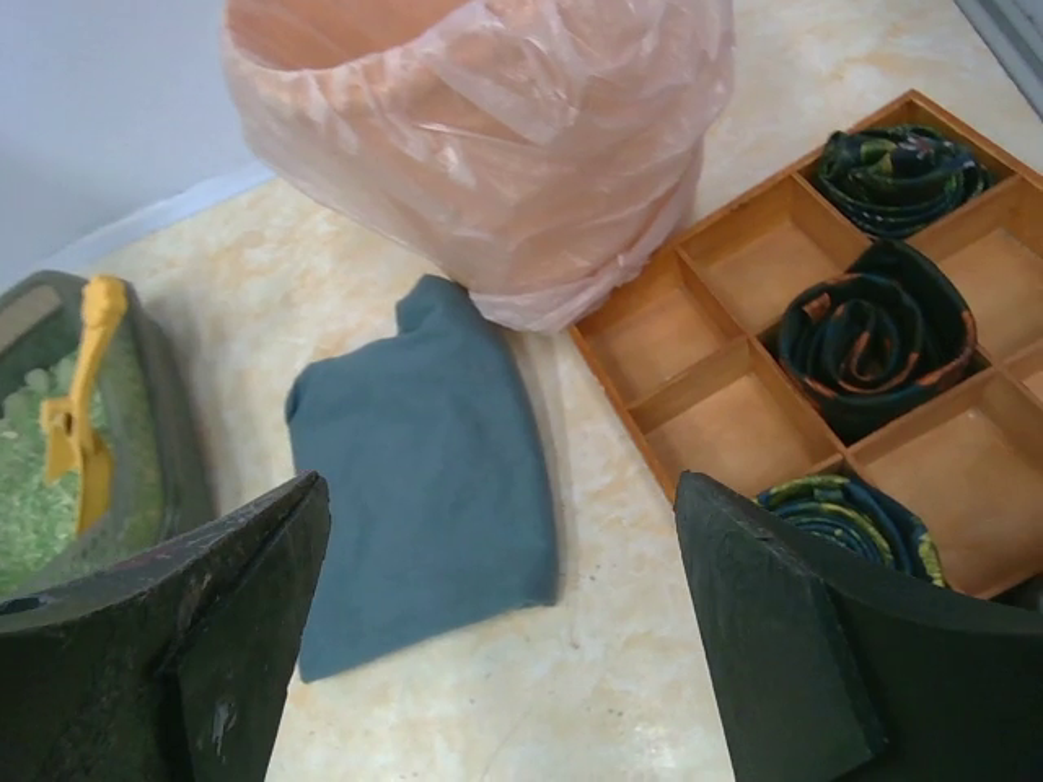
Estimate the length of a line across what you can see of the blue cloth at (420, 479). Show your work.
Physical span ≈ 22.8 cm
Endpoints: (410, 293), (430, 636)
Span in pixels = sqrt((430 - 410)^2 + (636 - 293)^2) = 344 px
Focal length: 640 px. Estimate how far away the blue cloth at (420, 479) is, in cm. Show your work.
Distance from the camera = focal length * physical span / span in pixels = 640 * 22.8 / 344 = 42.4 cm
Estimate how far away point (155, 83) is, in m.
0.62
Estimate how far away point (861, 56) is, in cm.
47.3
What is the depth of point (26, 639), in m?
0.06
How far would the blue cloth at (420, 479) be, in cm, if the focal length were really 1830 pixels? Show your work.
Distance from the camera = focal length * physical span / span in pixels = 1830 * 22.8 / 344 = 121.3 cm
